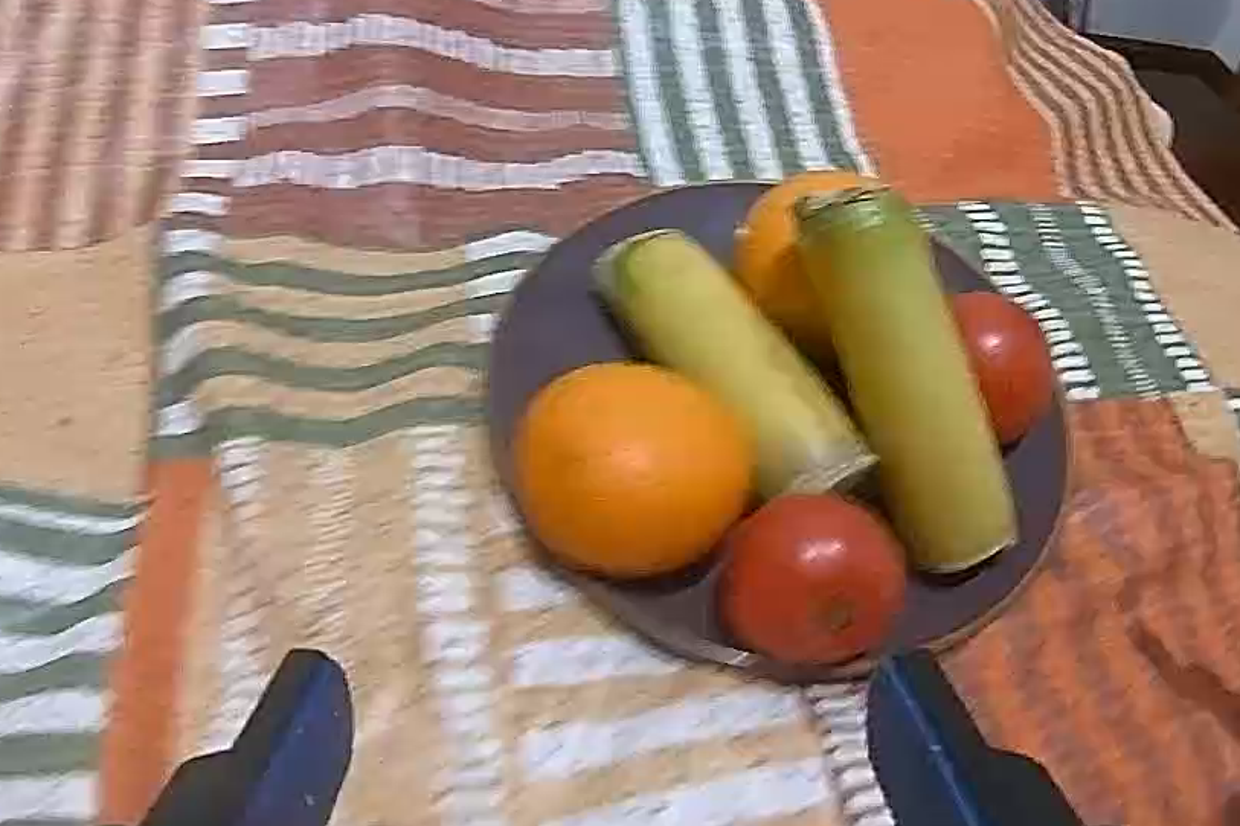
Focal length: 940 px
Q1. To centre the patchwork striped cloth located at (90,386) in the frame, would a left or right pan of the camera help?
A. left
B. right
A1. A

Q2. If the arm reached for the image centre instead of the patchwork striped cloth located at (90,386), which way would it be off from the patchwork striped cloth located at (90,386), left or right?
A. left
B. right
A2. B

